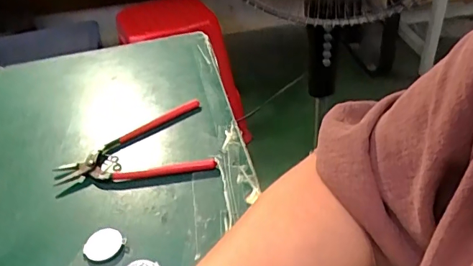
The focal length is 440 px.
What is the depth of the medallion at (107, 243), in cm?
35.3
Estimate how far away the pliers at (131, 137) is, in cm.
44.6
